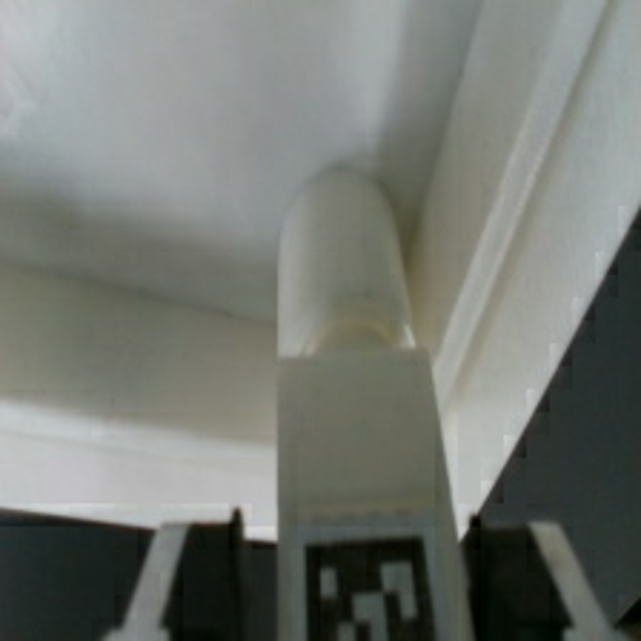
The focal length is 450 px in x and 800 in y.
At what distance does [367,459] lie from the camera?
2.84 inches

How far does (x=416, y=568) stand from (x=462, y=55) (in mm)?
69

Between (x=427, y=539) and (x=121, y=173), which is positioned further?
(x=121, y=173)

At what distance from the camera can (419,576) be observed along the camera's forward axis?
0.065m

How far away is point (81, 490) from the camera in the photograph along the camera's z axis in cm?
12.4

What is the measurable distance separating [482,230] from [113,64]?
8.3 cm

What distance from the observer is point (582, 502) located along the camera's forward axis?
0.192 metres

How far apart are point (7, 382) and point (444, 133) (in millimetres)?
112

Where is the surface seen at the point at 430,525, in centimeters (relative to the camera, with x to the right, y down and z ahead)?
(1.6, 1.8, 6.8)

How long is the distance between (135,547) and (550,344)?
0.536 feet

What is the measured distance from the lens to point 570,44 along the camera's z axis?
75 mm

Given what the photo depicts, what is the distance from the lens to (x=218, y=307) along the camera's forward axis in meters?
0.134

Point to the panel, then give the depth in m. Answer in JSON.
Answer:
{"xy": [144, 230], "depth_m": 0.121}

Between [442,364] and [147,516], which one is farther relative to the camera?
[147,516]

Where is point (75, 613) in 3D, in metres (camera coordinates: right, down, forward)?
(-0.115, 0.078, 0.210)

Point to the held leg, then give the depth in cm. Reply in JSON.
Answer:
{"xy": [364, 373], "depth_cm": 7.9}

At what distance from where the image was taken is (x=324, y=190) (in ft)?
0.373

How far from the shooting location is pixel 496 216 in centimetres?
8.9

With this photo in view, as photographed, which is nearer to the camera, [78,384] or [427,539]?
[427,539]
